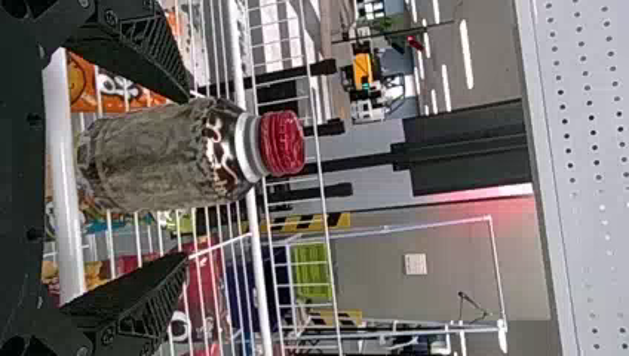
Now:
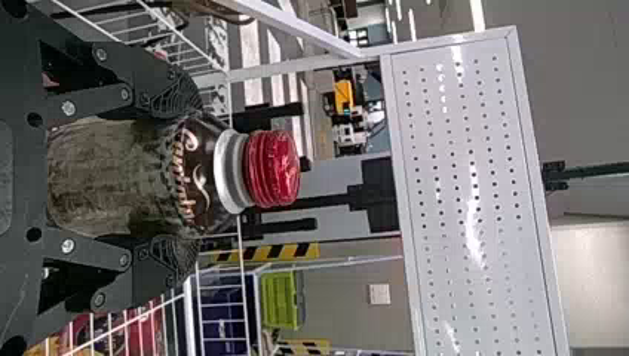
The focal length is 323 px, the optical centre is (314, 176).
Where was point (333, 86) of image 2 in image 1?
[351, 60]
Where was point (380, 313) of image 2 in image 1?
[417, 284]
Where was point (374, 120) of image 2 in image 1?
[393, 96]
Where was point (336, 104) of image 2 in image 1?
[354, 78]
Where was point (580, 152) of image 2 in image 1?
out of view
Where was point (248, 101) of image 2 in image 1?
[268, 67]
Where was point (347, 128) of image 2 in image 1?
[366, 104]
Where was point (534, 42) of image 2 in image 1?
out of view
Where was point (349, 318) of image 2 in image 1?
[384, 288]
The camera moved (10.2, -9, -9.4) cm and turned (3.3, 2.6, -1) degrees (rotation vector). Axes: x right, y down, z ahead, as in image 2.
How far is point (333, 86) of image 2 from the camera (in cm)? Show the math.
Match in image 1: (351, 60)
Lens distortion: small
With the camera's turn undone = (351, 60) rotated by (-3.3, -2.6, 1) degrees = (337, 82)
Parallax in x = 337 - 333 = 4 px, too small to triangulate
Estimated depth: about 748.9 cm
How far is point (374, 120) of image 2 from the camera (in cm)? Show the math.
Match in image 1: (393, 96)
Lens distortion: small
With the camera's turn undone = (393, 96) rotated by (-3.3, -2.6, 1) degrees = (378, 117)
Parallax in x = 378 - 374 = 4 px, too small to triangulate
Estimated depth: about 856.7 cm
